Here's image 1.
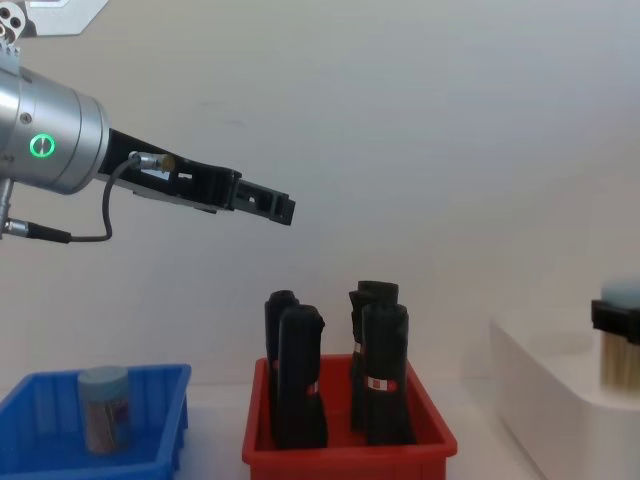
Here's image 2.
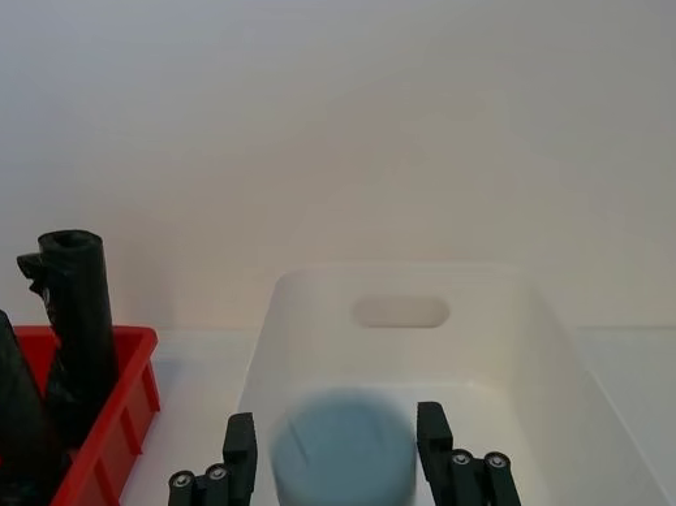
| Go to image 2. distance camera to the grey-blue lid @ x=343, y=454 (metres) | 0.15 |
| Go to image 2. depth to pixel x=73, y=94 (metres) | 0.42 |
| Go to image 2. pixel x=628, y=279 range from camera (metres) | 0.48 |
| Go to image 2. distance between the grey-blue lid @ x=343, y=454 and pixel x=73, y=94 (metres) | 0.40 |
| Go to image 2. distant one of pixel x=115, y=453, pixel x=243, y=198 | pixel x=243, y=198 |
